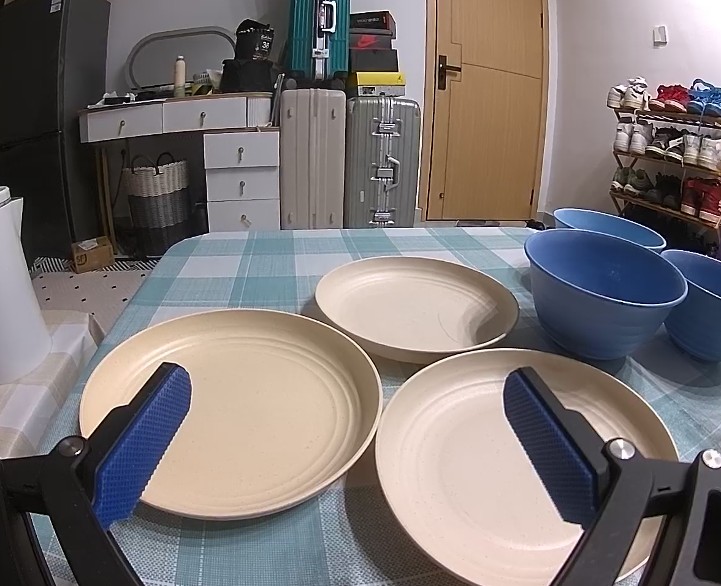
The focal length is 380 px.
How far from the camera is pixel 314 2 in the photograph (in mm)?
1672

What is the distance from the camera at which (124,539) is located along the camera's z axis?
155 millimetres

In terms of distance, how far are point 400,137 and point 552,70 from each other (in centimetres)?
195.5

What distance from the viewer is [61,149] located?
1.508m

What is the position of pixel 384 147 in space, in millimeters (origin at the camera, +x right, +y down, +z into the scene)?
(137, -790, 1934)

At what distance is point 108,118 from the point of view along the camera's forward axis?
1.568 meters

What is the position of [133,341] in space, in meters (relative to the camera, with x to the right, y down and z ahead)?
(-0.201, 0.048, 0.290)

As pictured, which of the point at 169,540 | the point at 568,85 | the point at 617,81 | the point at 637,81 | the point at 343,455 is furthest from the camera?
the point at 568,85

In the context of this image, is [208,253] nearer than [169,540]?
No

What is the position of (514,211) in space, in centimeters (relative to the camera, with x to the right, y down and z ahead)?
(135.1, -68.8, 302.1)

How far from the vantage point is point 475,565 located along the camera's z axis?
0.153m

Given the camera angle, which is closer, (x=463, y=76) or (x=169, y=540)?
(x=169, y=540)

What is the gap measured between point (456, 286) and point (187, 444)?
373 millimetres

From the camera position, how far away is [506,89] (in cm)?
256.6

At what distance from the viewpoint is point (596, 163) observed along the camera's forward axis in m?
2.361

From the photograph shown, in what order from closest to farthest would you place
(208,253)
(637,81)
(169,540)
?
(169,540), (208,253), (637,81)

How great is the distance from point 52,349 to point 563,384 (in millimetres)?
678

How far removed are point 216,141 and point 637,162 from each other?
254.5 cm

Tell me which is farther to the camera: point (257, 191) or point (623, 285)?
point (257, 191)

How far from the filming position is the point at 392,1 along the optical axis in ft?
7.057

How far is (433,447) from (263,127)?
1.925 metres

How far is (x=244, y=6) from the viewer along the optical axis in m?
1.888

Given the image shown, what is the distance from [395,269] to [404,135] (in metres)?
1.642
